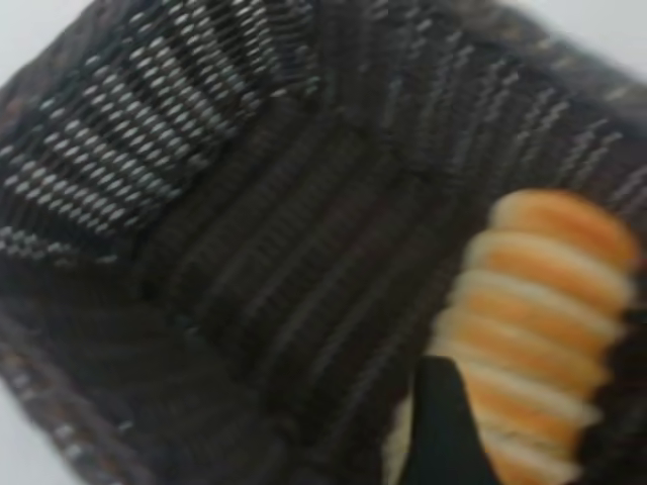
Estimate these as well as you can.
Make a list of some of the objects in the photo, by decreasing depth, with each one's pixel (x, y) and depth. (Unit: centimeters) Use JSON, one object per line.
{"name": "dark brown wicker basket", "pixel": [234, 233], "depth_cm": 29.9}
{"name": "orange bread roll", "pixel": [558, 215], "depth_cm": 22.4}
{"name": "orange bread roll", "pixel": [560, 267], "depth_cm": 21.5}
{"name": "orange bread roll", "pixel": [558, 318], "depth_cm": 21.2}
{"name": "orange bread roll", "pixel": [498, 343], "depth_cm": 21.0}
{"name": "orange bread roll", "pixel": [541, 415], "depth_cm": 20.7}
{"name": "orange bread roll", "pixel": [515, 462], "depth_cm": 20.4}

